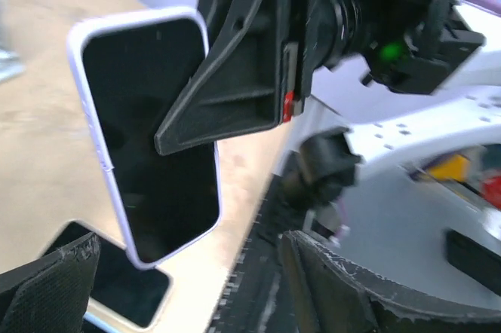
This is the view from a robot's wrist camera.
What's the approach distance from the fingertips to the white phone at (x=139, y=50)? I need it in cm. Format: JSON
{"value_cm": 7.2}

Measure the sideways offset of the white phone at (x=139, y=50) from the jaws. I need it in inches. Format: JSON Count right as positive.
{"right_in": -1.1}

